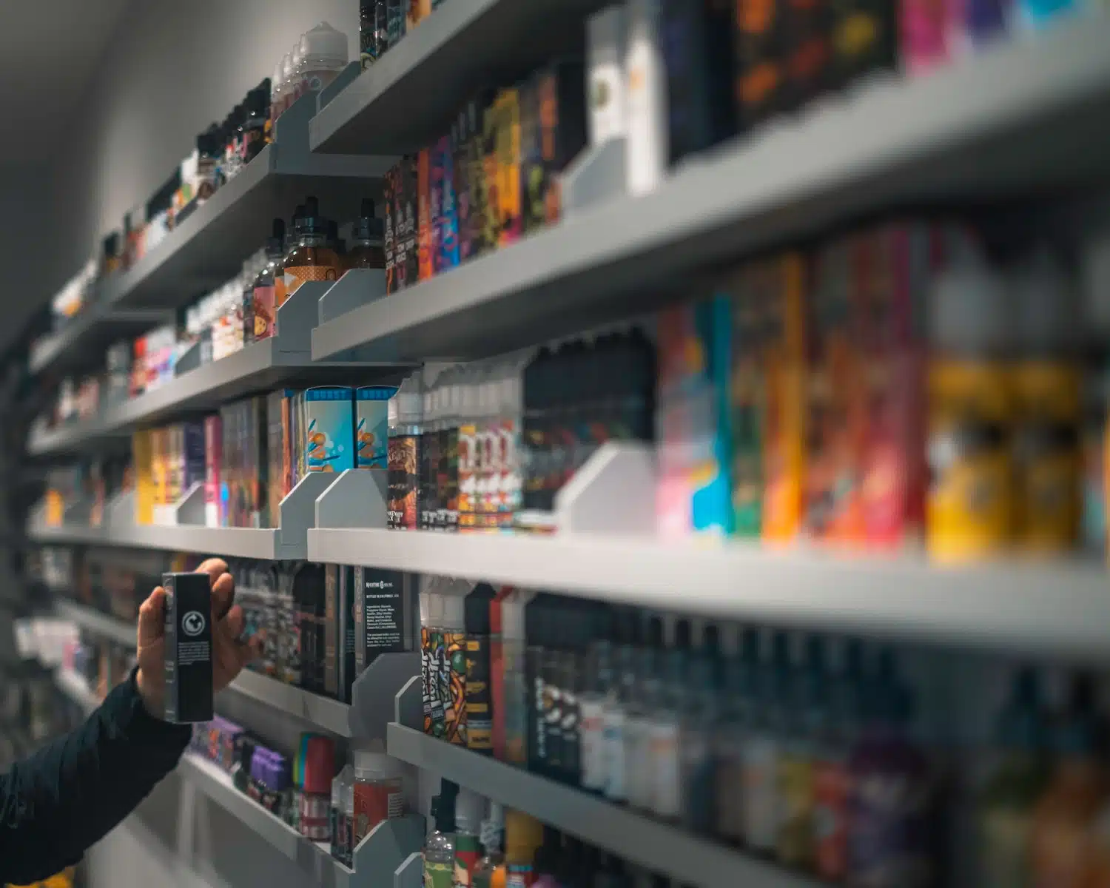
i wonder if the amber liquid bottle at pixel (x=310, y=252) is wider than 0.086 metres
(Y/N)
N
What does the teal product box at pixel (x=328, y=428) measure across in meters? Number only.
0.05
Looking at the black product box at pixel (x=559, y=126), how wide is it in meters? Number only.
0.04
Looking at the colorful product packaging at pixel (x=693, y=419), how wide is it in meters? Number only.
0.04
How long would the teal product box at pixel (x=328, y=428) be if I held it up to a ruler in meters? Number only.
0.08
